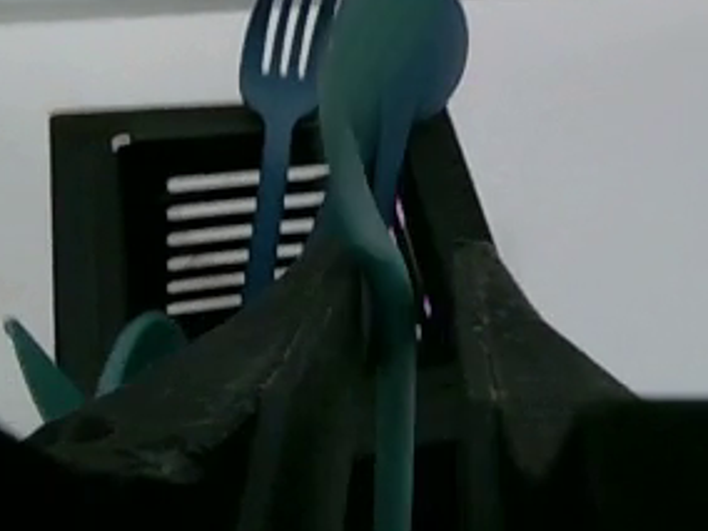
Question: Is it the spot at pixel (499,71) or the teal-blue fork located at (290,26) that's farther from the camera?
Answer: the spot at pixel (499,71)

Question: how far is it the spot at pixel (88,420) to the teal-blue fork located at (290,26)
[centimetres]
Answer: 18.2 centimetres

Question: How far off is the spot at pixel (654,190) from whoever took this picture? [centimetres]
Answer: 44.3 centimetres

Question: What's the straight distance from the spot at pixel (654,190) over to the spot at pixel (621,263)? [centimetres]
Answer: 4.9 centimetres

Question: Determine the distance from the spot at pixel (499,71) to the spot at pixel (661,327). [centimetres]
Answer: 15.2 centimetres

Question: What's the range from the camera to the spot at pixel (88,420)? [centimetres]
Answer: 8.3 centimetres

